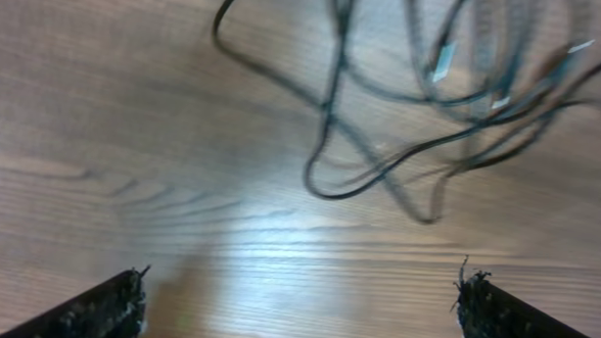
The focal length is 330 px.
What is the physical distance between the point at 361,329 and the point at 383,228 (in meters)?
0.134

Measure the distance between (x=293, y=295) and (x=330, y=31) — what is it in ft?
0.858

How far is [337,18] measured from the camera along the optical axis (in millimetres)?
258

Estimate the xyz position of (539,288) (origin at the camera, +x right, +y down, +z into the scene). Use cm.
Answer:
(27.1, 13.6, 36.6)

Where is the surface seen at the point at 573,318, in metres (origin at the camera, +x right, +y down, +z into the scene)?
(0.328, 0.179, 0.385)

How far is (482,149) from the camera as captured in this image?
0.991ft

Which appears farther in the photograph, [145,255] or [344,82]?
[145,255]

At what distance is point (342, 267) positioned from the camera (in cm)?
34.2

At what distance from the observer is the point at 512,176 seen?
313 millimetres

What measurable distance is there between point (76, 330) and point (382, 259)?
0.309 meters

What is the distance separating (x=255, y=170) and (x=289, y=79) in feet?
0.280

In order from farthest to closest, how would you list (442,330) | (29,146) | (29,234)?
(442,330) > (29,234) > (29,146)

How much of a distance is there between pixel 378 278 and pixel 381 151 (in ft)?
0.464

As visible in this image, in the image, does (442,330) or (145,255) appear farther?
(442,330)

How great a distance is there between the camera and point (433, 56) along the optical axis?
0.270m

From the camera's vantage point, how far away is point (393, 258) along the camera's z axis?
1.118ft

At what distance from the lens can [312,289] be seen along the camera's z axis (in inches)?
13.79

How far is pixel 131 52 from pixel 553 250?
0.451 metres

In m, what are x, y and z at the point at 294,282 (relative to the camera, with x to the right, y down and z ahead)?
(-0.006, 0.119, 0.346)

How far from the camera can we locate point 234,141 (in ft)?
0.948

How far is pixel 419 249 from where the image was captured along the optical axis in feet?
1.109

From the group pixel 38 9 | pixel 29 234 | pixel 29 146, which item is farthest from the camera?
pixel 29 234

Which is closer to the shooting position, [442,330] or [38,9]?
[38,9]
